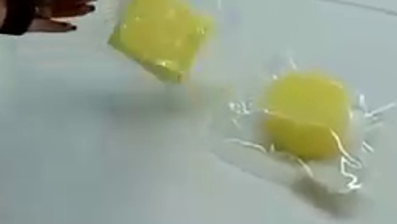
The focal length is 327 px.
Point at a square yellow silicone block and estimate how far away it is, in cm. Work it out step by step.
Location: (161, 31)
Opposite edges: (124, 8), (196, 53)
Size in the image = √((196 − 124)² + (53 − 8)²) = 85 px
Physical size ≈ 8.6 cm
Depth = focal length × physical size / size in the image = 327 × 8.6 / 85 = 33.1 cm
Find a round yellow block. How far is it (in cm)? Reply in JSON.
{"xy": [304, 113], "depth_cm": 27.1}
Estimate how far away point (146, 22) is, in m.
0.310
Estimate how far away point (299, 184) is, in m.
0.261
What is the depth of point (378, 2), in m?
0.495
